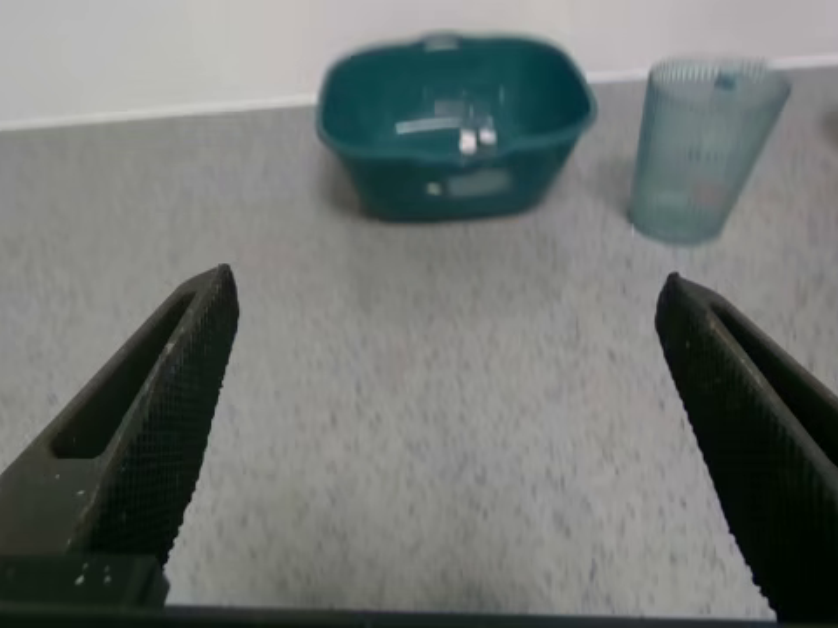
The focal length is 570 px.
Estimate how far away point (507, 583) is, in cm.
25.6
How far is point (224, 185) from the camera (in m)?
0.53
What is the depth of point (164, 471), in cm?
8.6
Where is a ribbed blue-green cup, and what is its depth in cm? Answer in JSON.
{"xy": [704, 163], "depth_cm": 36.4}
